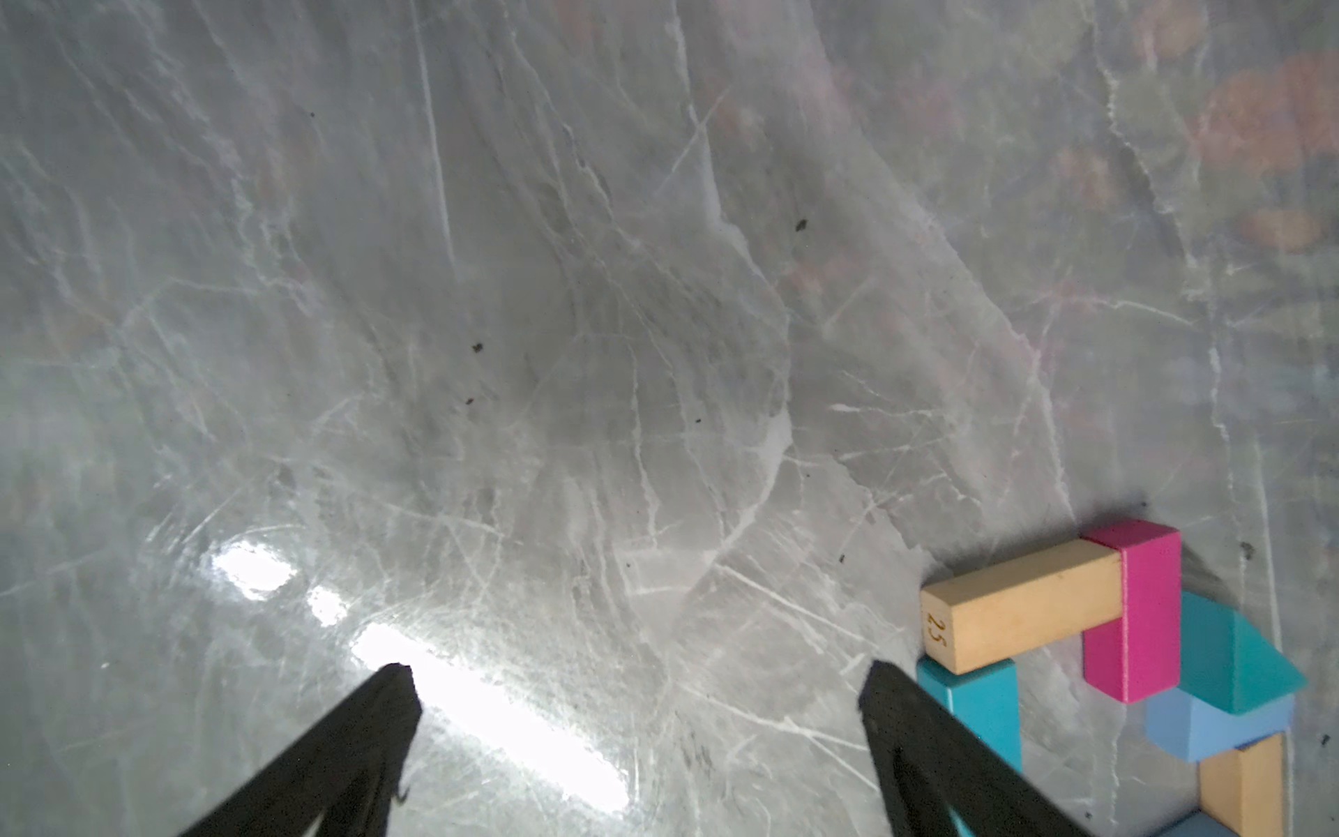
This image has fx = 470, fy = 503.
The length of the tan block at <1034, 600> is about 3.1in.
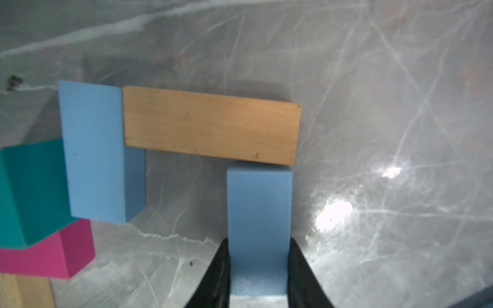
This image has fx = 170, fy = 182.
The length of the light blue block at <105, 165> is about 2.3in.
